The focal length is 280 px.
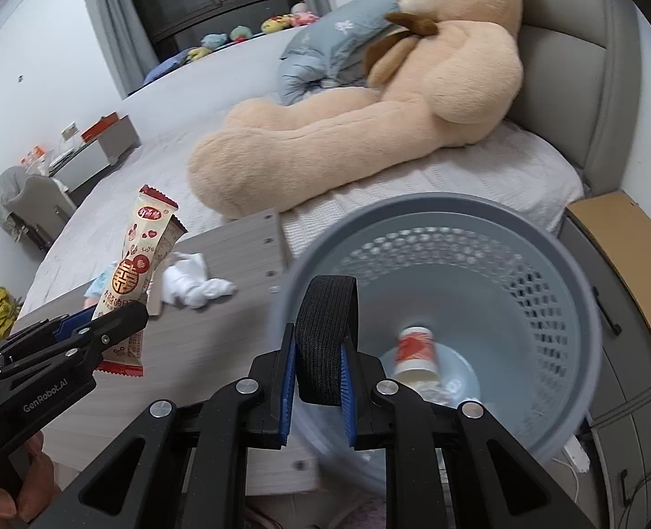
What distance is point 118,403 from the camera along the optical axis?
0.196 metres

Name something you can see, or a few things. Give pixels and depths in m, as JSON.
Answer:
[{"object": "black strap handle", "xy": [325, 337], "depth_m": 0.109}]

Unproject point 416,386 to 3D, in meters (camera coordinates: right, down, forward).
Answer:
(0.125, 0.166, 0.339)

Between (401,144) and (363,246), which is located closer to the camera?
(363,246)

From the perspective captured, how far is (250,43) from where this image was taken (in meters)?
1.213

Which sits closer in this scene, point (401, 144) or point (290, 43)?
point (401, 144)

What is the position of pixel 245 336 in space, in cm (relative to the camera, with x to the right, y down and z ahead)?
(-7.0, 6.3, 22.8)

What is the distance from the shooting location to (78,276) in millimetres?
560

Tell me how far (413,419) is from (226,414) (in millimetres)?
50

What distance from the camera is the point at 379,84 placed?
61.8 centimetres

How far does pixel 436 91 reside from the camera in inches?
15.53

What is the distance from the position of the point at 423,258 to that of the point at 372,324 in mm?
115

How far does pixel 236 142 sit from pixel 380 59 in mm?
484

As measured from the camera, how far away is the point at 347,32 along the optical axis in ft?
2.384

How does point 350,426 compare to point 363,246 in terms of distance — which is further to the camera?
point 363,246

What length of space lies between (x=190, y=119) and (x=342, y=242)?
5.703 ft

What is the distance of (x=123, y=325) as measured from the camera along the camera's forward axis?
0.398ft

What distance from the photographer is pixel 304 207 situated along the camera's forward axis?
516mm
